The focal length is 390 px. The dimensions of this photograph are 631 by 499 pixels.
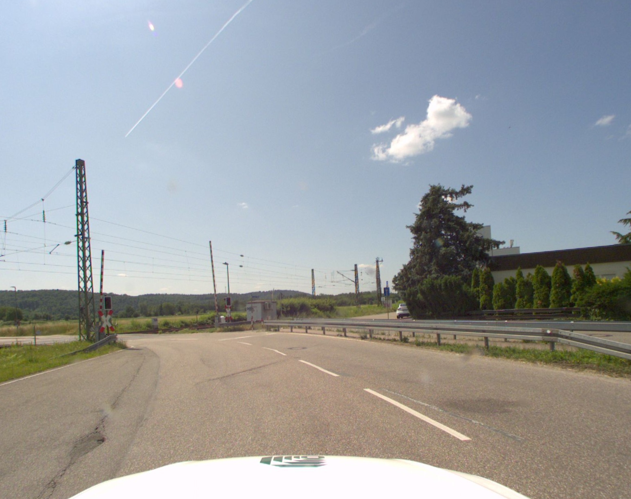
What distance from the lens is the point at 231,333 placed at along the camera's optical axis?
2672 cm

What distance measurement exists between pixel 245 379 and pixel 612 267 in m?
28.5

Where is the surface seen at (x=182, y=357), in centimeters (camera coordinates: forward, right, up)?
(1326, -472, -375)

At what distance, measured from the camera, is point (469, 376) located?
8182mm

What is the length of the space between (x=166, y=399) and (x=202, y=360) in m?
5.62

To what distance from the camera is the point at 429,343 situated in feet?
44.8

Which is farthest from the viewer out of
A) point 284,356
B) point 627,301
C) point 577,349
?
point 627,301

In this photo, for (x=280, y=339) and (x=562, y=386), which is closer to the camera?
(x=562, y=386)

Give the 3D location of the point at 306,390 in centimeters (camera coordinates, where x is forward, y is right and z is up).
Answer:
(695, -17, -255)

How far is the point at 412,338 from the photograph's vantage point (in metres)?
16.3

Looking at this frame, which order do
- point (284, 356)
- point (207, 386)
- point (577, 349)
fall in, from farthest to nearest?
1. point (284, 356)
2. point (577, 349)
3. point (207, 386)

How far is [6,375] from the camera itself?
10.2m

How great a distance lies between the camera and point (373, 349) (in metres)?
13.7

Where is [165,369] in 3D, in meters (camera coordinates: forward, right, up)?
(10.28, -4.15, -3.24)

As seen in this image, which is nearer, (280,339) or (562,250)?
(280,339)

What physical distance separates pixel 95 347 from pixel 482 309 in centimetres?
2144

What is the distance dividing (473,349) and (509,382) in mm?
4166

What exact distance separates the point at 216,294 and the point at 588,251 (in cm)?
2705

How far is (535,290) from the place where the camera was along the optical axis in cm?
2235

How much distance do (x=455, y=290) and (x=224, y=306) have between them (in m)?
17.4

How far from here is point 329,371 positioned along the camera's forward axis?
9047 mm

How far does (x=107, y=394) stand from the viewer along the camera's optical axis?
22.8 feet

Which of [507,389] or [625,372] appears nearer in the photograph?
[507,389]
